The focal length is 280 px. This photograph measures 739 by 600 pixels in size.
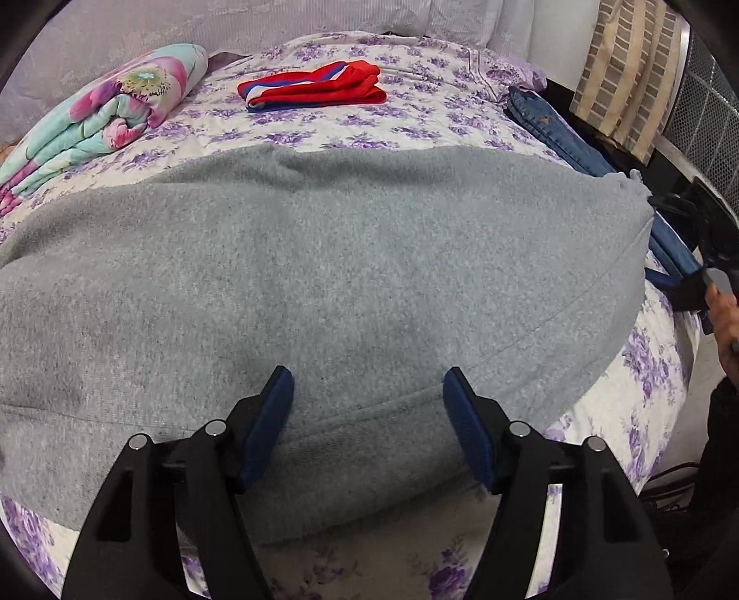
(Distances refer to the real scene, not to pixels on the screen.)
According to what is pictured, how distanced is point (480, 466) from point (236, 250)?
0.143 m

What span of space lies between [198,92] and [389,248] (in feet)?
1.941

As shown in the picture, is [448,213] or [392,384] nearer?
[392,384]

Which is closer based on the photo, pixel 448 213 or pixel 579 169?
pixel 448 213

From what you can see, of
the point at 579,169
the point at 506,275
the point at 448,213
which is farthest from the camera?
the point at 579,169

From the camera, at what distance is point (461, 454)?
0.328 ft

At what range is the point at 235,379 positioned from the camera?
10.3cm

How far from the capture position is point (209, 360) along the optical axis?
0.340 feet

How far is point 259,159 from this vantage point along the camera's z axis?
0.559ft

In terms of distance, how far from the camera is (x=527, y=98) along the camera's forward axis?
50.0 cm

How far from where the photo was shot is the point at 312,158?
0.176m

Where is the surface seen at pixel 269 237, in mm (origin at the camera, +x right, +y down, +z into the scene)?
(-54, -36, 146)

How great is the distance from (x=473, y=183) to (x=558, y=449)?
0.192 meters

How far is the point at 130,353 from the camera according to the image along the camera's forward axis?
0.092 metres

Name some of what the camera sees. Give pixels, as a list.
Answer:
- rolled floral quilt (106, 111)
- bedsheet (637, 383)

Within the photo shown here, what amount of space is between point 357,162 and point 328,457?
0.584 feet

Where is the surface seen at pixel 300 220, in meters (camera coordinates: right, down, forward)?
(-0.039, -0.049, 0.159)

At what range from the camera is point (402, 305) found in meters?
0.135
